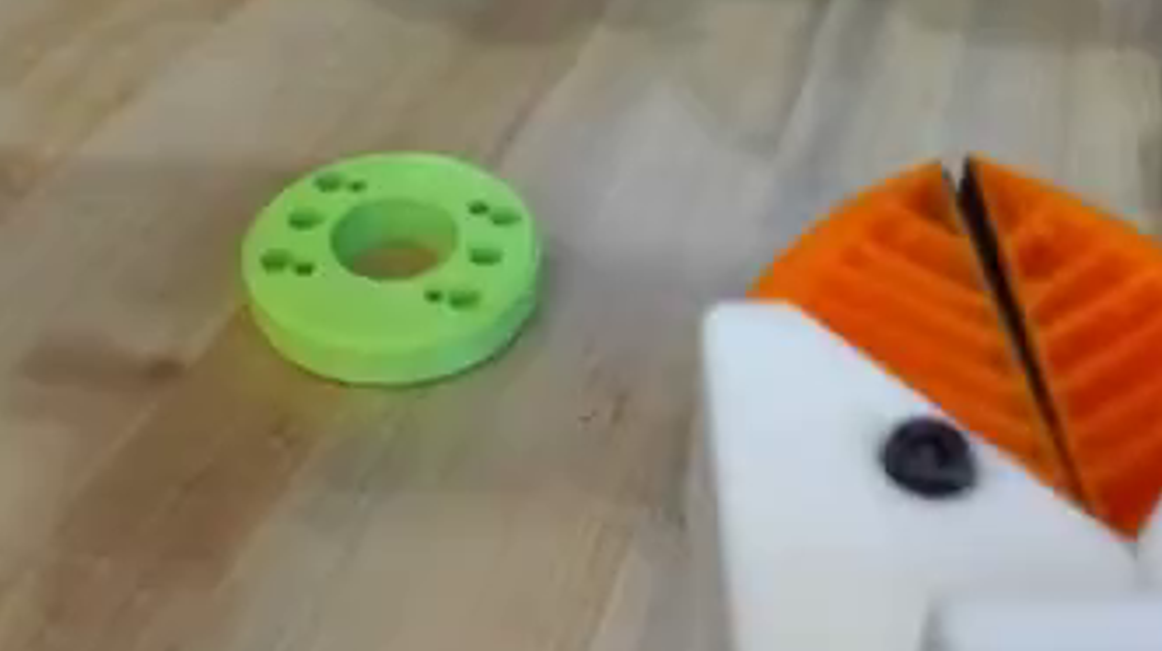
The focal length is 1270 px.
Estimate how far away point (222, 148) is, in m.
0.444
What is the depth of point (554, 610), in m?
0.311
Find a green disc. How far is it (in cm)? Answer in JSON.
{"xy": [393, 246], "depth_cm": 39.7}
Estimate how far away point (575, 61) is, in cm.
50.2
